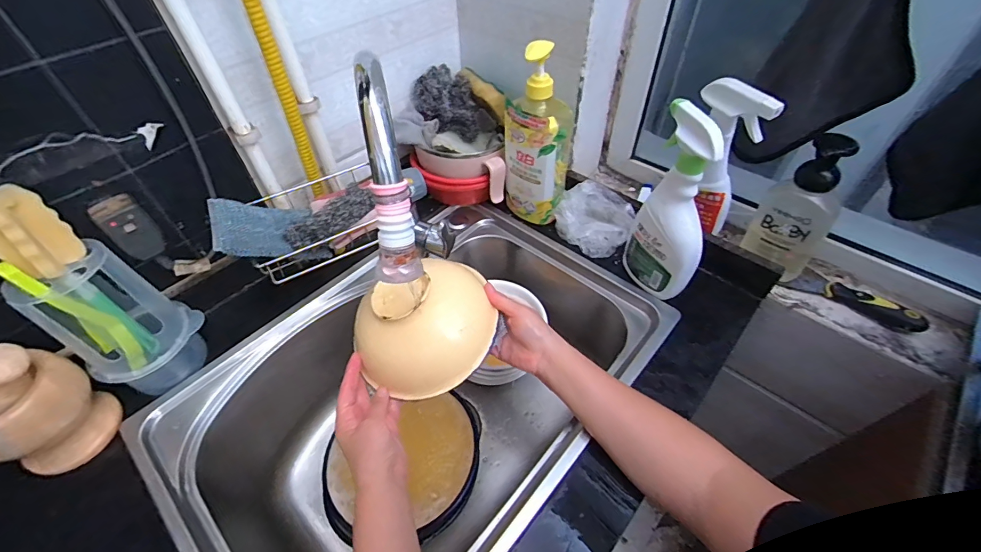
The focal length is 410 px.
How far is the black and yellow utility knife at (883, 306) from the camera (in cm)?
55.2
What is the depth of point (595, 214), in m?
0.629
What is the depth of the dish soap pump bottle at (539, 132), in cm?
61.5
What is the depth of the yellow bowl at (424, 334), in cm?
47.9
